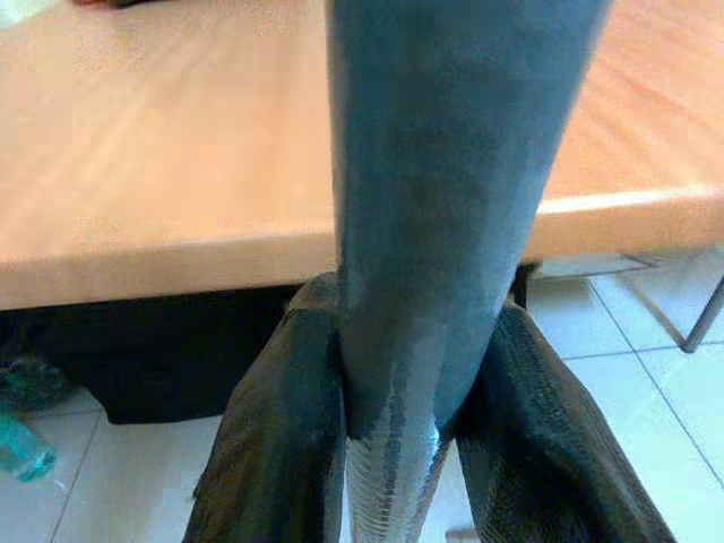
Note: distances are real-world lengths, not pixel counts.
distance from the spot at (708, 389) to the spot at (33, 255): 1069 mm.
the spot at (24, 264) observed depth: 163 mm.
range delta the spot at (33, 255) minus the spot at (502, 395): 100 mm.
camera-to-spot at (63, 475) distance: 844 mm.
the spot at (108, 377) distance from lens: 811 mm.
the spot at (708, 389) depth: 862 mm.
